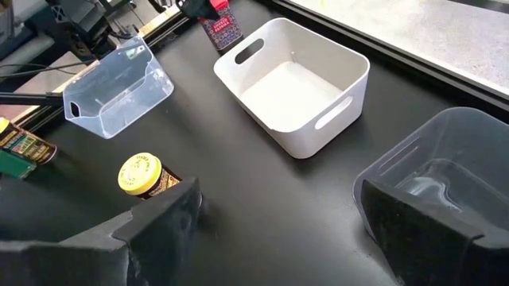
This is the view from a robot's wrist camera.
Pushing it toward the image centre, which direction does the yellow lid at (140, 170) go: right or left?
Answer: right
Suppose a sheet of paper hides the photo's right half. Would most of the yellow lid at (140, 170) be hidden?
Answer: no
